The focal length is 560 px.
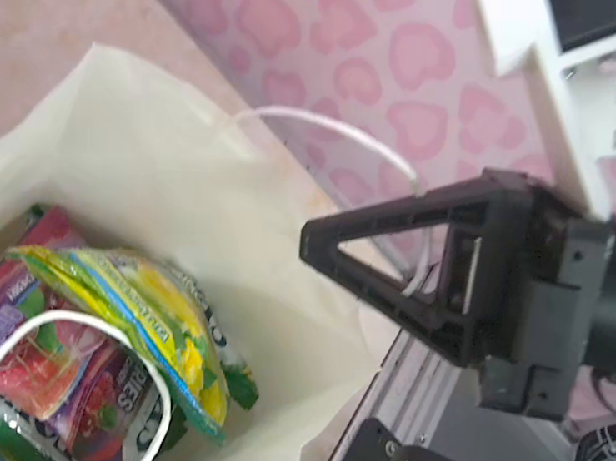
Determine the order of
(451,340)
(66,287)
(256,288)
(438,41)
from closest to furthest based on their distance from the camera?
(451,340) < (66,287) < (256,288) < (438,41)

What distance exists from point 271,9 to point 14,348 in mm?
479

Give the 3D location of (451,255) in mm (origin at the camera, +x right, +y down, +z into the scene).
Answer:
(55, 9, 217)

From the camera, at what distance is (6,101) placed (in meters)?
0.498

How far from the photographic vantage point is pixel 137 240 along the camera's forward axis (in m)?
0.359

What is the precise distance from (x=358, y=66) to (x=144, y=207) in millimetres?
368

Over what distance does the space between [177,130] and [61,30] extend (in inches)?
13.92

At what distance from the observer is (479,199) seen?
0.675 feet

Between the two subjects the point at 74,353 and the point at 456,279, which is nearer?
the point at 456,279

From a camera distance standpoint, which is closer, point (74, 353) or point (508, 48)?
point (508, 48)

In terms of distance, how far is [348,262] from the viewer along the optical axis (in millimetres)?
232

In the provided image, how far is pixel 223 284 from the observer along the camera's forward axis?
0.343 m

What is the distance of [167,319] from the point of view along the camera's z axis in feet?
0.955

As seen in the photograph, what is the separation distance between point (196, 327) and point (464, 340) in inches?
5.97

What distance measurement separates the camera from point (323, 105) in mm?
684

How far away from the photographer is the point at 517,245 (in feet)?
0.666

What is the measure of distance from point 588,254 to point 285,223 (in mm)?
152

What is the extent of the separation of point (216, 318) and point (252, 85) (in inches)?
16.80

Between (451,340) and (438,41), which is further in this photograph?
(438,41)

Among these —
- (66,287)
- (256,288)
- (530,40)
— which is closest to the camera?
(530,40)

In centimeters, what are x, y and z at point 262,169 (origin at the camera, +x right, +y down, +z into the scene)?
(-2.3, -2.8, 28.0)

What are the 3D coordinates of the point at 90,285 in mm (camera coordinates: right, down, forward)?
(-110, 27, 279)

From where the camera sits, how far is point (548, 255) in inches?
7.44
